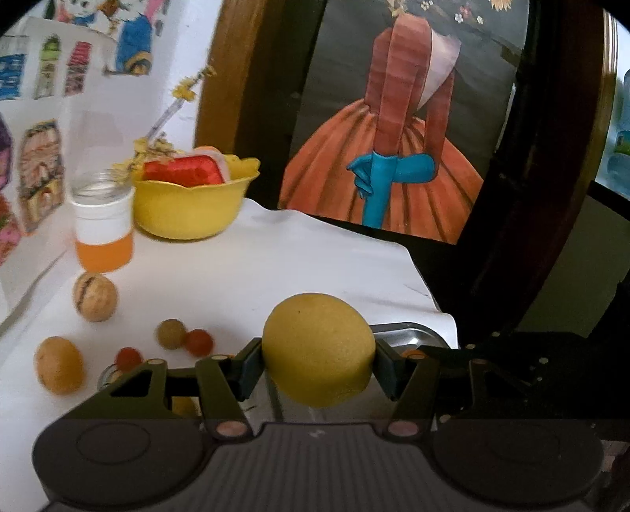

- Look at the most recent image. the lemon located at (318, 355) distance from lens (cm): 12.0
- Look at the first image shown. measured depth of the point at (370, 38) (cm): 54.3
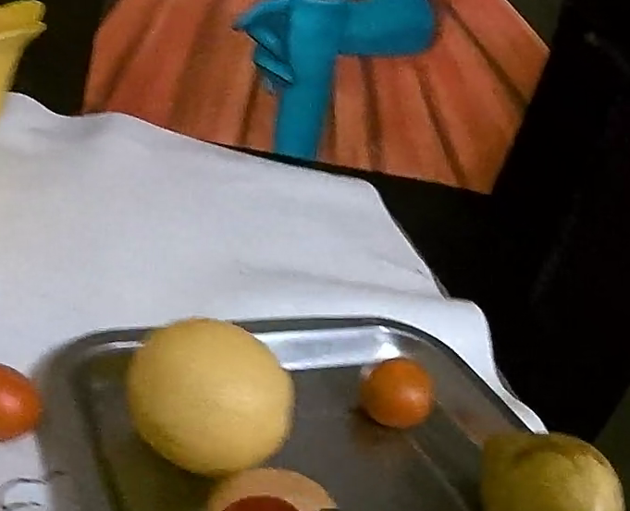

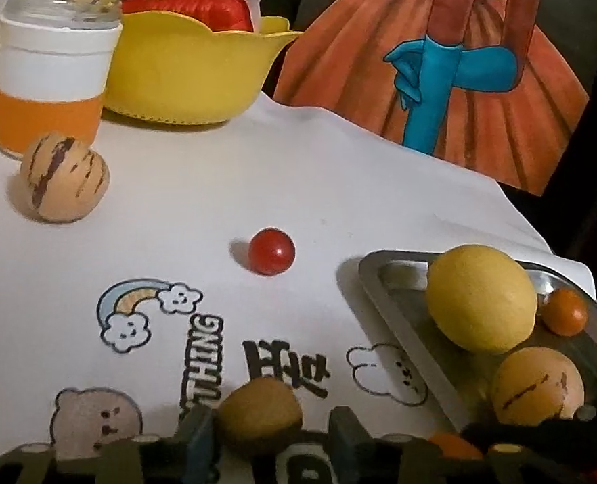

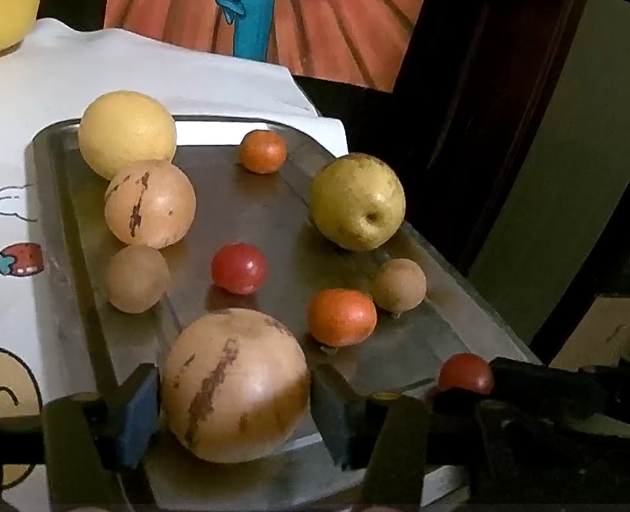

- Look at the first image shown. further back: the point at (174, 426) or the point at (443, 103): point at (443, 103)
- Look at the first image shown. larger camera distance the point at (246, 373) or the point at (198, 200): point at (198, 200)
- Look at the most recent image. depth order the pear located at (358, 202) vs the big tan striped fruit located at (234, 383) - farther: pear
